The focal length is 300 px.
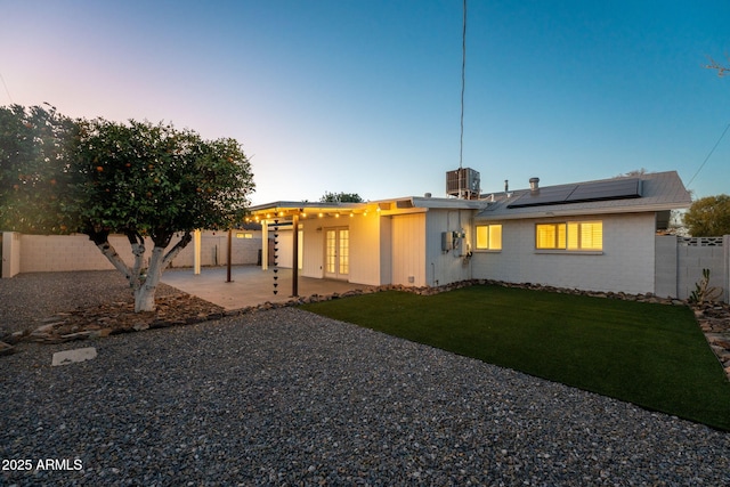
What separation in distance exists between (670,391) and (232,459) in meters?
4.01

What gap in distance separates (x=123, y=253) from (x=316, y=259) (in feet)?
34.5

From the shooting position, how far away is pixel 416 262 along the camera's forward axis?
9320 mm

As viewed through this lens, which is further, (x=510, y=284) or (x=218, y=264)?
(x=218, y=264)

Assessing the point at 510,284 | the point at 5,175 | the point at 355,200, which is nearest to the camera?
the point at 5,175

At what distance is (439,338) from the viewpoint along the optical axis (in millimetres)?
4789

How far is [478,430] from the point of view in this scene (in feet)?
7.72

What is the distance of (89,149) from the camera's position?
4945 mm

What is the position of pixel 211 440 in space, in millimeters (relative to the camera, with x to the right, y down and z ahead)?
(-1121, 1442, 2227)

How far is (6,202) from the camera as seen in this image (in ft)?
14.9

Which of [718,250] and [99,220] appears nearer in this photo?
[99,220]

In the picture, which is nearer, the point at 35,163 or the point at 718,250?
the point at 35,163

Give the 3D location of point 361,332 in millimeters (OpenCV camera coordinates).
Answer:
(-67, 1494, 5117)

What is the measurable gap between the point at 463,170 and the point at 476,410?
10665mm

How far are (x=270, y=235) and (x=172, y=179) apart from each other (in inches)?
511

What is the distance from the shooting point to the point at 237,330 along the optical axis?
17.2 feet

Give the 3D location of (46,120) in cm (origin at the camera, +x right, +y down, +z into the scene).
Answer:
(-495, -191, 473)

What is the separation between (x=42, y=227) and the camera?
17.3ft

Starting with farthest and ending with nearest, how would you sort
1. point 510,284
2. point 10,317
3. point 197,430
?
point 510,284, point 10,317, point 197,430

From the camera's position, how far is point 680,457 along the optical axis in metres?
2.04

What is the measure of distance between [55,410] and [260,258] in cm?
1579

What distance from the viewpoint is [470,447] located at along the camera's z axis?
7.04 ft

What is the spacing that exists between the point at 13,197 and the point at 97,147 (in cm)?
133
